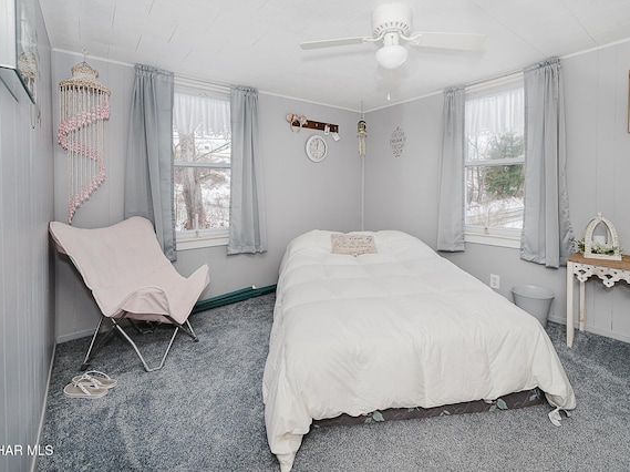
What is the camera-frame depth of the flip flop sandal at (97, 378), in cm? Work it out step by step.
Edge pixels: (72, 378), (116, 384)
Real size parallel to the image plane: about 28.2 cm
Size in the image = sqrt((116 - 72)^2 + (384 - 378)^2) = 44 px
Focal length: about 330 px
Distance from the camera = focal length * real size / size in the image = 330 * 28.2 / 44 = 211.5 cm
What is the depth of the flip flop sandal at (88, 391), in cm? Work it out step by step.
Edge pixels: (63, 389), (108, 391)
Real size parallel to the image plane: about 27.0 cm
Size in the image = sqrt((108 - 63)^2 + (391 - 389)^2) = 45 px
Distance from the camera = focal length * real size / size in the image = 330 * 27.0 / 45 = 198.0 cm
